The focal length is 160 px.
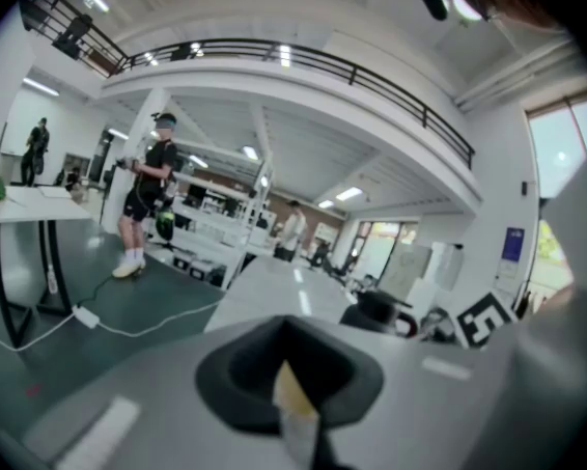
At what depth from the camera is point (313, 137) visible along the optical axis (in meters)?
2.412

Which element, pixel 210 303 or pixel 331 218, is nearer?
pixel 210 303

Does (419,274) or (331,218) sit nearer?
(419,274)

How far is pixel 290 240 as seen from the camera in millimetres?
2847

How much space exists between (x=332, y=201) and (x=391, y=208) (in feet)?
5.847

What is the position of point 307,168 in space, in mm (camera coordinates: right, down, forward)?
(360, -1655, 3738)

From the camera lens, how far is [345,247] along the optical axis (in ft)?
17.206

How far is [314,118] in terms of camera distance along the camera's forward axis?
159.0cm

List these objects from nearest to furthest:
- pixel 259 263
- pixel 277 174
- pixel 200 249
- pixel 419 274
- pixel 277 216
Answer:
pixel 259 263
pixel 200 249
pixel 419 274
pixel 277 174
pixel 277 216

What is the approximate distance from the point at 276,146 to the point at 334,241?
12.789 ft

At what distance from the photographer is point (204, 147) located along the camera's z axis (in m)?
1.506

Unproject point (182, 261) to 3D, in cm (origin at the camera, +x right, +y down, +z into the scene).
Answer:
(-146.6, 35.2, 175.4)

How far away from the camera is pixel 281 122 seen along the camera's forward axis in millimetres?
2250

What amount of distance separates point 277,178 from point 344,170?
2.938 m

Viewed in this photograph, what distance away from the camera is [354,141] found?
213.2cm

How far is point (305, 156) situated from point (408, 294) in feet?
10.776

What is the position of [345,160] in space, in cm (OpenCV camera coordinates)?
(99.3, -140.3, 273.6)

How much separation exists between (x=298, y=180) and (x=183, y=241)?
12.801 feet

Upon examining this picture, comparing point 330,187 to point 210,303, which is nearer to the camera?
point 210,303

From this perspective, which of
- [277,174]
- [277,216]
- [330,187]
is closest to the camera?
[330,187]

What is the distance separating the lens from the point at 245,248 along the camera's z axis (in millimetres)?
2121

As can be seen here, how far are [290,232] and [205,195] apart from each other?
4.923m

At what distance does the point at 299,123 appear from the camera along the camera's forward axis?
7.114 feet
